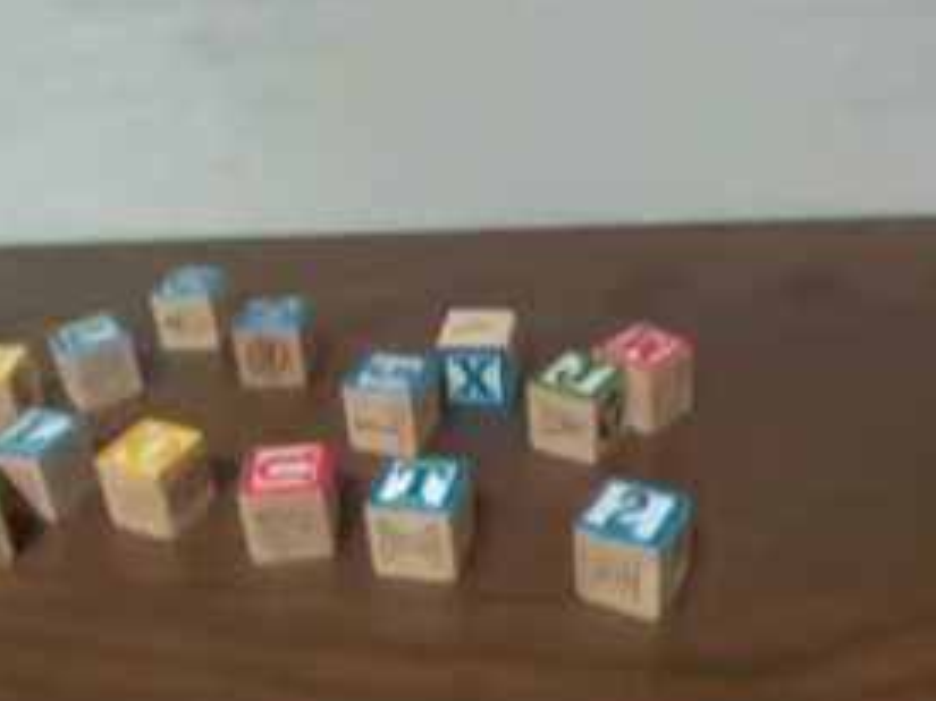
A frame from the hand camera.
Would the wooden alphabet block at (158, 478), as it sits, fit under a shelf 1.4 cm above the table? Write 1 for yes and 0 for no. 0
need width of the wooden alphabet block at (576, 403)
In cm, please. 3.6
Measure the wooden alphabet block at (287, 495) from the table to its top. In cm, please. 3.1
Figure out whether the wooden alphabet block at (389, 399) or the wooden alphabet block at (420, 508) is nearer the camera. wooden alphabet block at (420, 508)
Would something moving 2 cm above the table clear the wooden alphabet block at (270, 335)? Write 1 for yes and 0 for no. 0
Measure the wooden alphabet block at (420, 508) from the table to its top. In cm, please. 3.2
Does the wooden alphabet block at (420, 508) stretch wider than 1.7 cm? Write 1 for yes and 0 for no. 1
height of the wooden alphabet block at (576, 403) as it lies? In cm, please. 3.2
